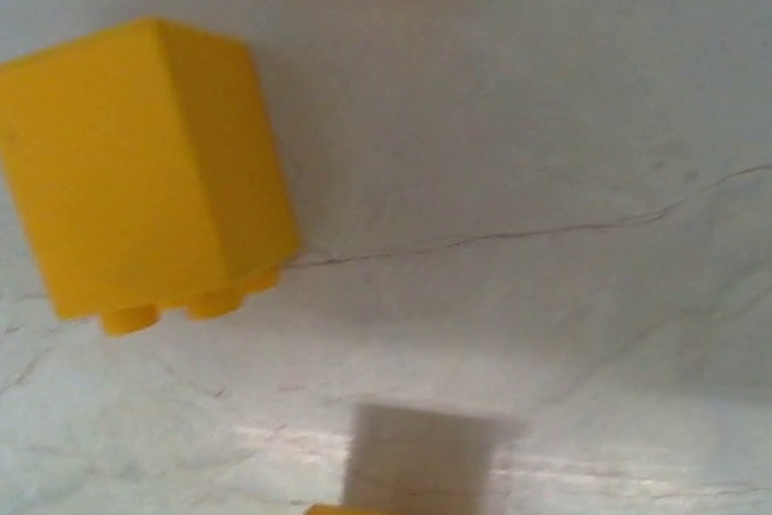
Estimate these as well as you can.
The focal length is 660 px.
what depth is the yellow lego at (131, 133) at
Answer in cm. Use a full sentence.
From the lens, the yellow lego at (131, 133) is about 9.2cm away.
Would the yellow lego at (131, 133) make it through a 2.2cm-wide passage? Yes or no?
no
